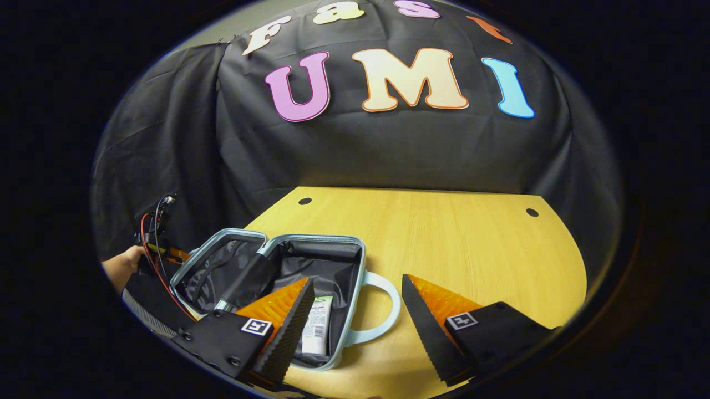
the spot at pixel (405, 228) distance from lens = 49.8cm
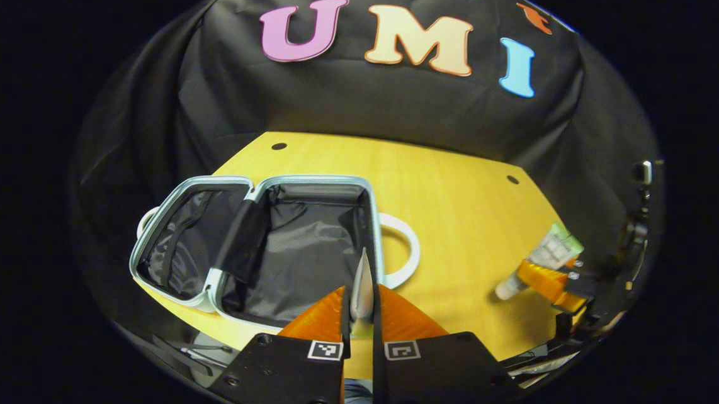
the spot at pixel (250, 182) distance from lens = 37.9cm
